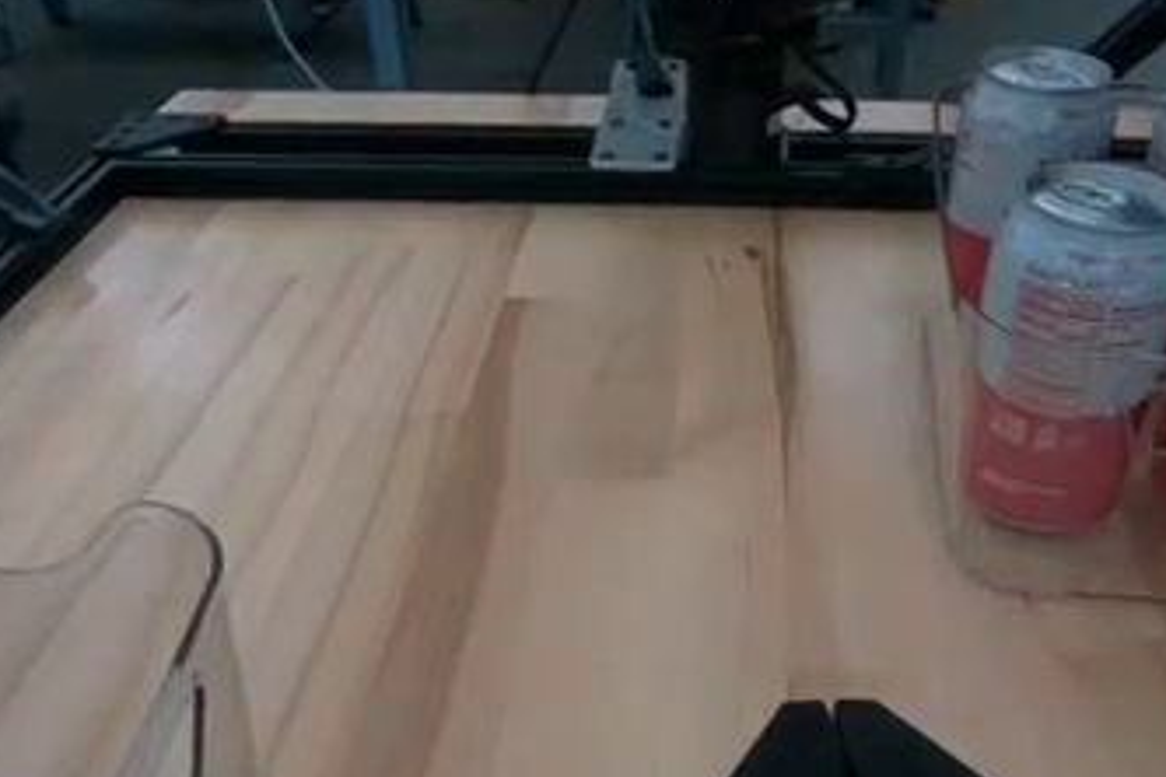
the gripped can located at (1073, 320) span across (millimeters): 62
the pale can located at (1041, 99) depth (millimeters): 426
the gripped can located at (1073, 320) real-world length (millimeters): 125
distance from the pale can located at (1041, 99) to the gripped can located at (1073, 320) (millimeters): 121
